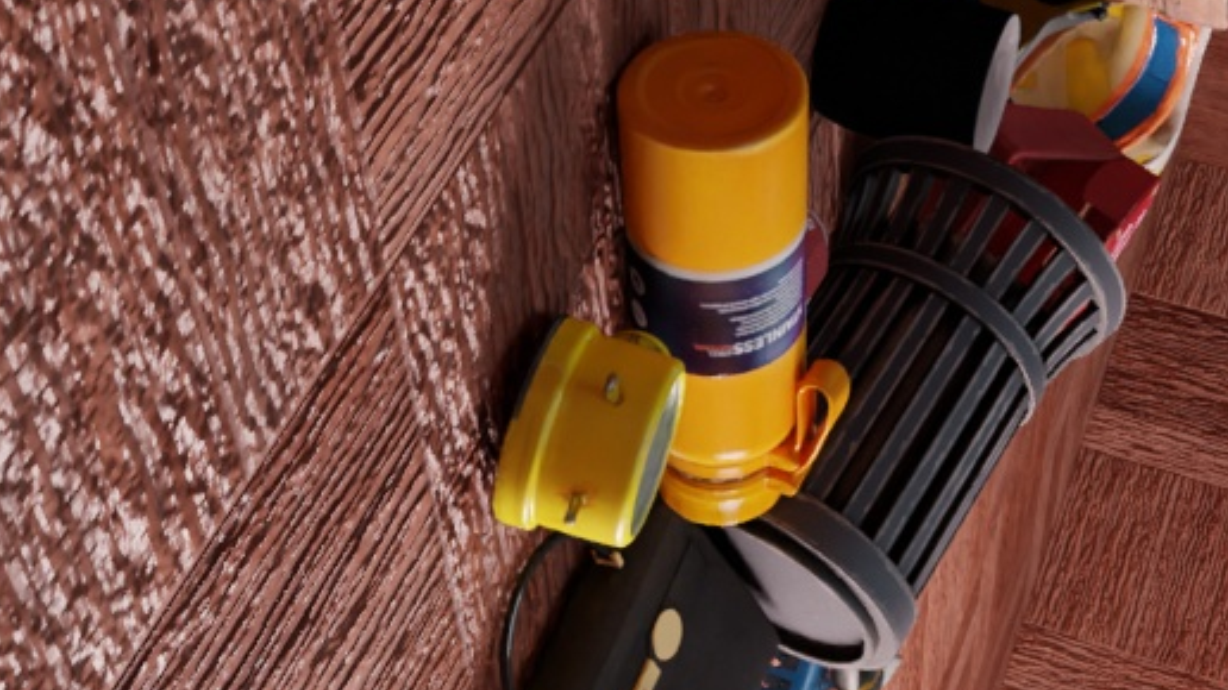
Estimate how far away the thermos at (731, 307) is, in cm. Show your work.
Edges: (700, 30), (766, 513)
Actual size parallel to the image plane: about 20.6 cm
Apparent size = sqrt((766 - 700)^2 + (513 - 30)^2) = 487 px
Focal length: about 2180 px
Depth = focal length * actual size / apparent size = 2180 * 20.6 / 487 = 92.2 cm
